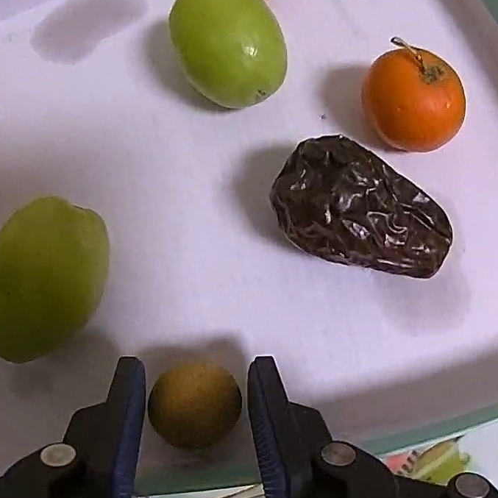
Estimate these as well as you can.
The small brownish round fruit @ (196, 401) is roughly 26 millimetres across.
